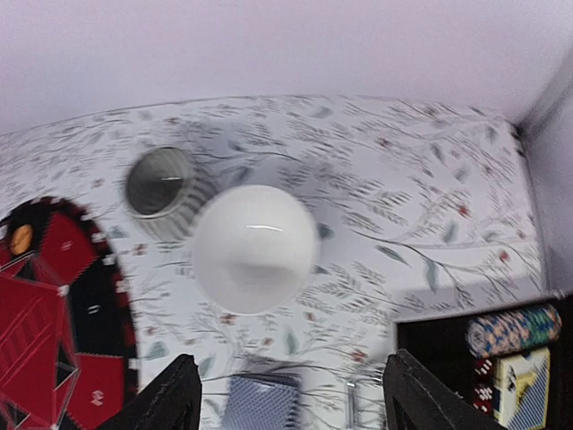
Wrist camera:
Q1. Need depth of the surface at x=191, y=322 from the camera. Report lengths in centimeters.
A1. ~31.5 centimetres

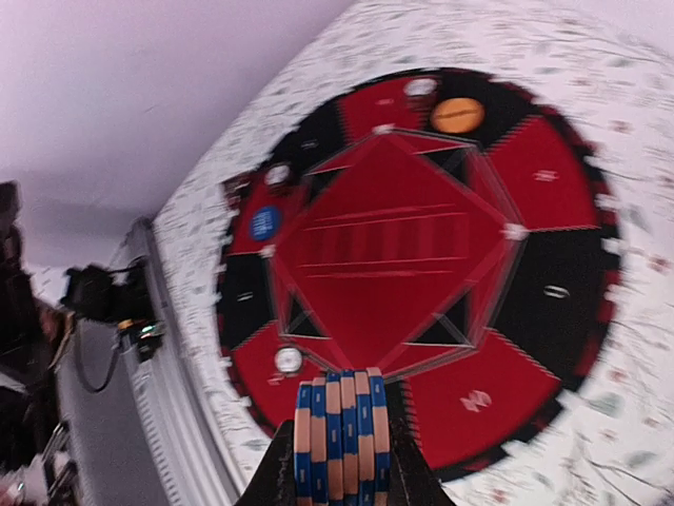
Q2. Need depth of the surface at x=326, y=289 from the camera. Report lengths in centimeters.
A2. ~38.3 centimetres

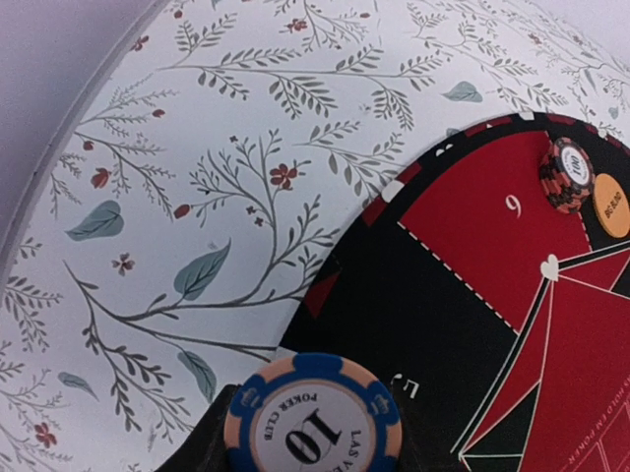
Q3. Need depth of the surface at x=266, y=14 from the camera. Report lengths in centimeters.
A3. ~19.2 centimetres

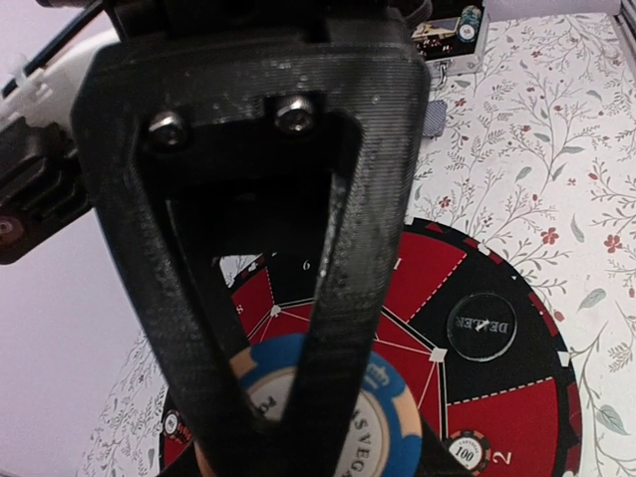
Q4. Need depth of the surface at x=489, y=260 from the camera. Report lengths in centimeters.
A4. ~28.6 centimetres

